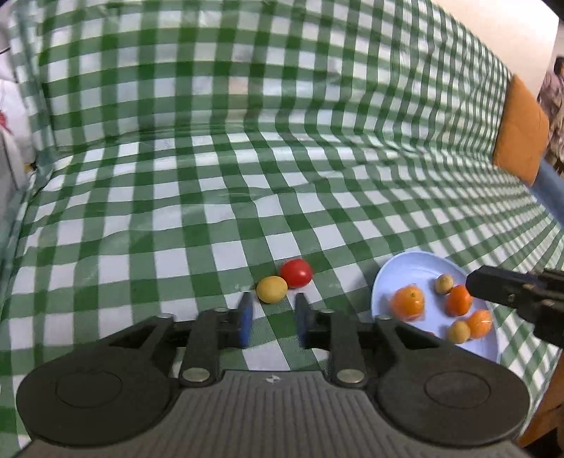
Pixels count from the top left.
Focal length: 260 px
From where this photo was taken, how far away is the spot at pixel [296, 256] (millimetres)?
Around 292 millimetres.
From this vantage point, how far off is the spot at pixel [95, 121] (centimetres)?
Around 32.0 centimetres.
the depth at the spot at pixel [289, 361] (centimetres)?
Around 21.0 centimetres.
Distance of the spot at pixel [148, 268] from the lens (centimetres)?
Around 23.8 centimetres.
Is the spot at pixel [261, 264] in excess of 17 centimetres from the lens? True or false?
True.
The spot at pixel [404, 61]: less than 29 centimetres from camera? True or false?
False.
